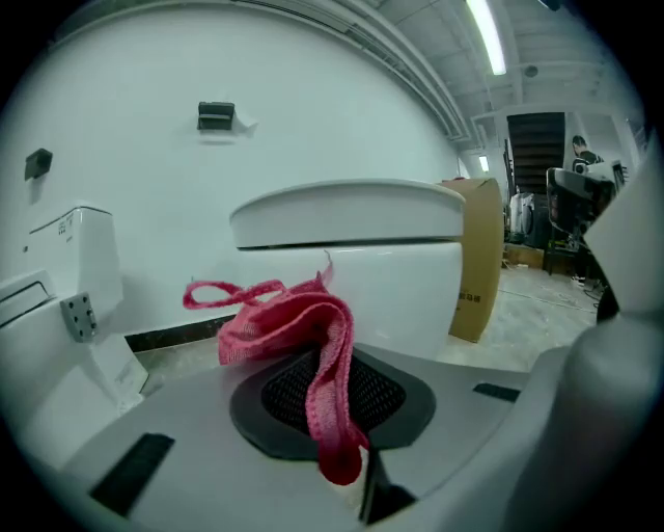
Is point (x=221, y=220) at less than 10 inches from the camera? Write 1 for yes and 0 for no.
0

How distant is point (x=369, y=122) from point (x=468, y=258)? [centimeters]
128.3 centimeters

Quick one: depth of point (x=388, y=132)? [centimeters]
113.8 centimeters

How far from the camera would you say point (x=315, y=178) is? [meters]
0.830 meters

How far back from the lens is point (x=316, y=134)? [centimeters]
78.3 centimeters

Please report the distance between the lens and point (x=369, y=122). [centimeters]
99.9 centimeters

